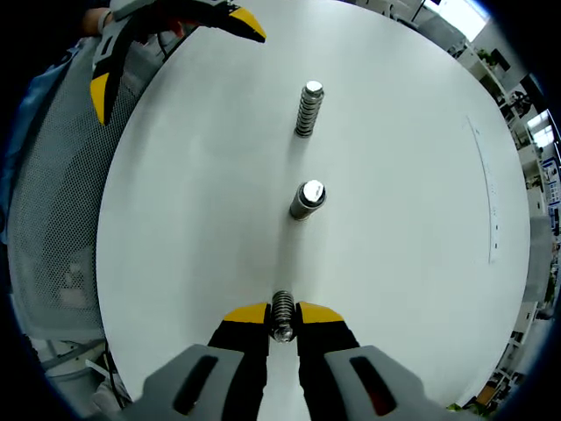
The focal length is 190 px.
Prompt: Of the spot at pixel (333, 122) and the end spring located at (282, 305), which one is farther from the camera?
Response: the spot at pixel (333, 122)

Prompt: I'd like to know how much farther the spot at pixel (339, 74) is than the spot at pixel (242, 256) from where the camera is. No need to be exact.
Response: roughly 31 millimetres

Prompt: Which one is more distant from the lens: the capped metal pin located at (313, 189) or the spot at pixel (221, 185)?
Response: the spot at pixel (221, 185)

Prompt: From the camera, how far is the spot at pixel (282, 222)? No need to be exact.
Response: roughly 148 millimetres

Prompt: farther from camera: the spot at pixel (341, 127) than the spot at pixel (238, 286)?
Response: yes

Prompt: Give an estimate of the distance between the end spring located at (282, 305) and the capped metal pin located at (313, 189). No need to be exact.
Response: roughly 76 millimetres

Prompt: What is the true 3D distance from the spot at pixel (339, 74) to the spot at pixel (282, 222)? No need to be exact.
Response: roughly 197 millimetres

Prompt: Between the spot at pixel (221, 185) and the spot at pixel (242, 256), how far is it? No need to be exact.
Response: roughly 62 millimetres

